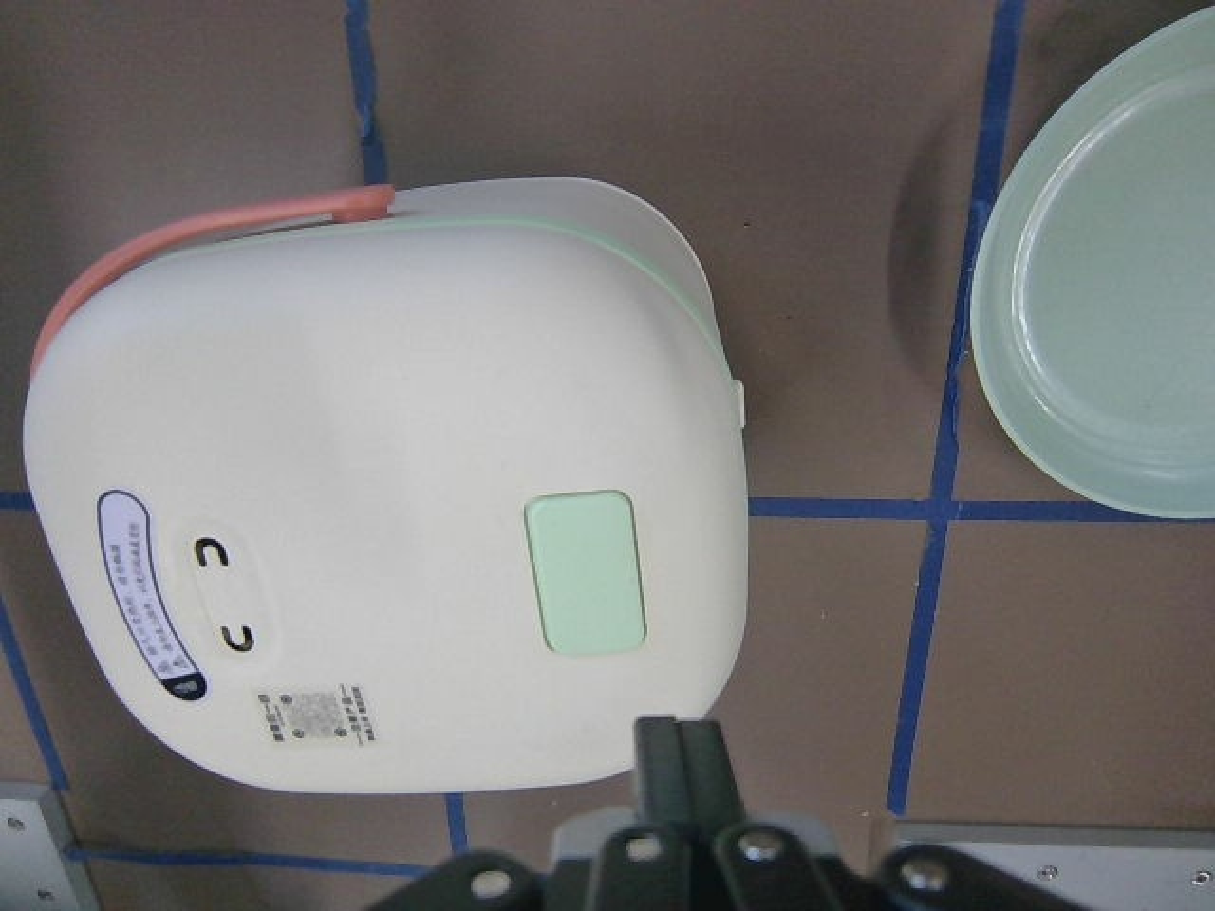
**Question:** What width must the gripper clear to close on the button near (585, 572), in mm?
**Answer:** 26 millimeters

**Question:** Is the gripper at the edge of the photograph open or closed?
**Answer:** Closed

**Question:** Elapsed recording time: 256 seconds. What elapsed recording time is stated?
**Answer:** 256 seconds

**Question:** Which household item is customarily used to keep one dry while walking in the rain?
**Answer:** An umbrella

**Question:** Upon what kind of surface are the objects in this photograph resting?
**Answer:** A brown surface marked with blue tape lines

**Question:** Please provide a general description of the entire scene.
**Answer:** A white, rounded appliance with a reddish handle and a pale green rectangular panel rests on a brown surface divided by blue tape lines. A pale green round dish is partly visible at the right edge. The dark fingers of a gripper extend into view from the bottom, and grey metal pieces with screws appear in the lower corners.

